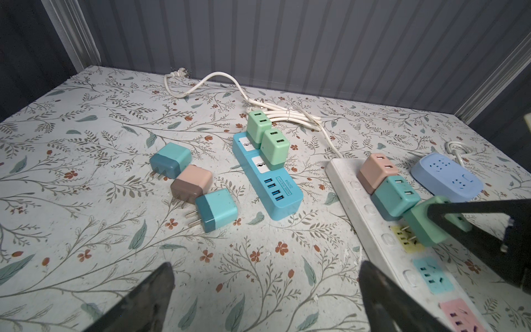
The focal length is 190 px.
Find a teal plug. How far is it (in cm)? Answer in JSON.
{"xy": [216, 206], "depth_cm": 23.7}
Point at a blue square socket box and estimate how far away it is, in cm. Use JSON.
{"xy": [448, 181], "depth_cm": 34.0}
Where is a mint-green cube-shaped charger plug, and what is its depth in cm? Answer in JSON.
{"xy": [395, 197], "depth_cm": 24.0}
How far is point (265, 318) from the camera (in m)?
0.19
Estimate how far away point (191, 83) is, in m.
0.49
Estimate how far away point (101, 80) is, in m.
0.44
